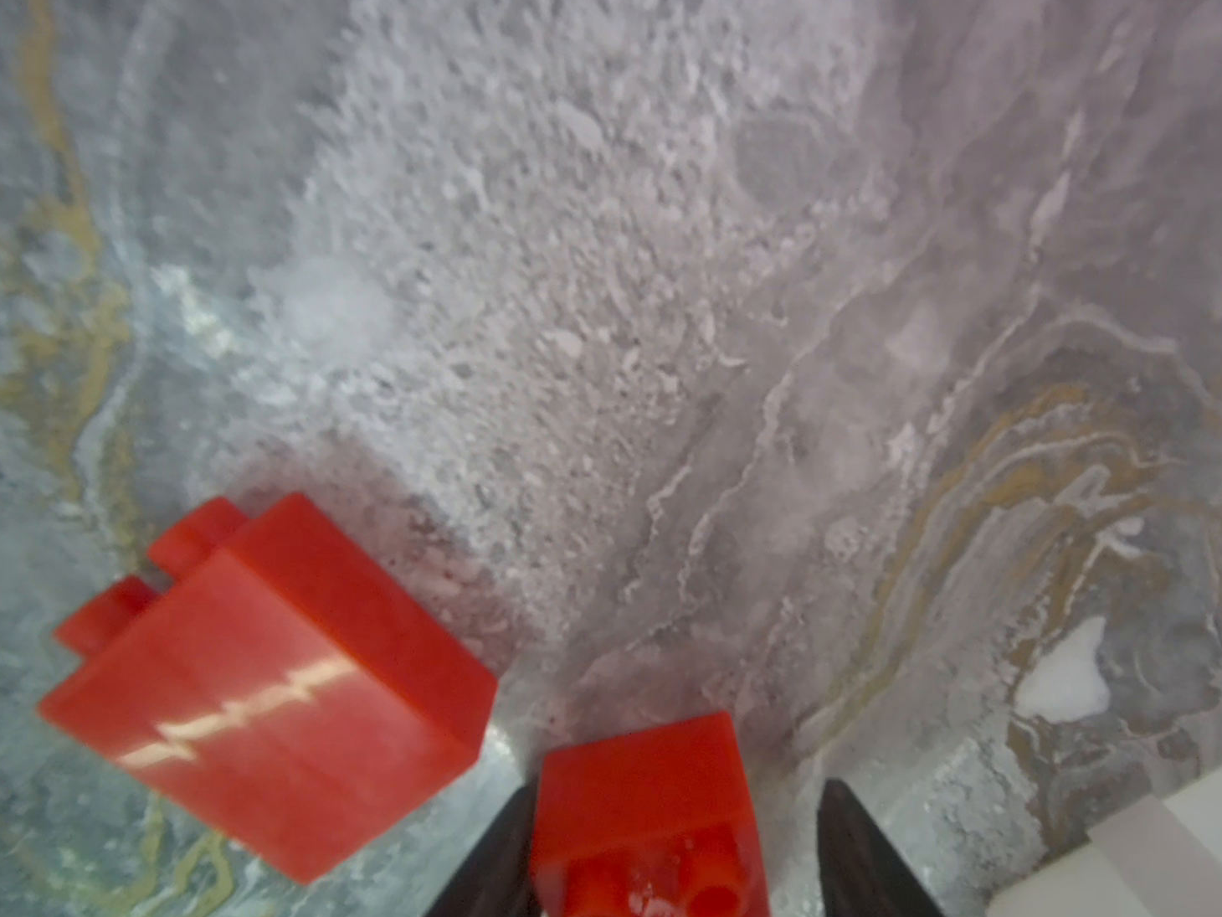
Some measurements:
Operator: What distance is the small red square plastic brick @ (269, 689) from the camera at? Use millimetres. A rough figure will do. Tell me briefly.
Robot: The distance between the lens and the small red square plastic brick @ (269, 689) is 67 mm.
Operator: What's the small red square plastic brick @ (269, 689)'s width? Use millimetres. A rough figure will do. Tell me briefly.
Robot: Measured across, the small red square plastic brick @ (269, 689) comes to 39 mm.
